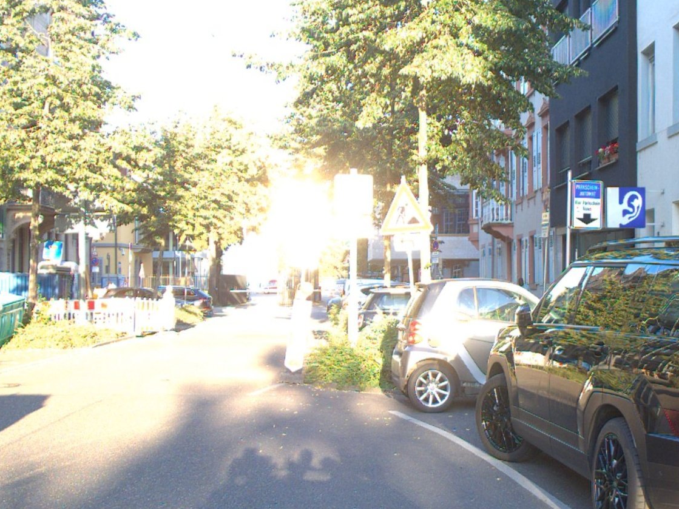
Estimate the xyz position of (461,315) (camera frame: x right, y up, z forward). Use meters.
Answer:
(1.47, -0.70, 11.73)

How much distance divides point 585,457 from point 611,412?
0.41 m

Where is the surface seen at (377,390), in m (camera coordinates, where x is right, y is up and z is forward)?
(0.55, -1.85, 13.94)

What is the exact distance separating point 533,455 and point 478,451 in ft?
2.29

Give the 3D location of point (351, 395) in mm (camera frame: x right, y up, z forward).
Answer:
(170, -1838, 13355)

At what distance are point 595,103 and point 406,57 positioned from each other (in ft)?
28.4

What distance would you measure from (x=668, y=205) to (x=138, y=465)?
1451 centimetres

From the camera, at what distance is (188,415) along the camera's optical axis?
36.7ft

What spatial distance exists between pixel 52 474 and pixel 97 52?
18.0 m

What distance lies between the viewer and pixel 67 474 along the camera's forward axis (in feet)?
25.5

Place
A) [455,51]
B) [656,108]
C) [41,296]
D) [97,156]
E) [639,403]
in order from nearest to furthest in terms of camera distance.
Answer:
[639,403] → [455,51] → [656,108] → [97,156] → [41,296]

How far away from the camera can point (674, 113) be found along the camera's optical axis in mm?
19433

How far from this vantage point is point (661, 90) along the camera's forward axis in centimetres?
2022

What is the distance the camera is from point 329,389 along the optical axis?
46.8 feet

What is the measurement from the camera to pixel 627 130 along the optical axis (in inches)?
859

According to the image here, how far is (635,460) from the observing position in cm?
533

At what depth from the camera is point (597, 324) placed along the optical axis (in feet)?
20.5

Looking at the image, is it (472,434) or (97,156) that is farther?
(97,156)

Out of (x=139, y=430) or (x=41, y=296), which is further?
(x=41, y=296)

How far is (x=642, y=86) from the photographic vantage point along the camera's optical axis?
21.6 m

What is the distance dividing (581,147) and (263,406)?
682 inches

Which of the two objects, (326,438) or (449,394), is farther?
(449,394)

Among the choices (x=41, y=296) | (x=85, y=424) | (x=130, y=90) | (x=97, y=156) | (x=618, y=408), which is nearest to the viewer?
(x=618, y=408)
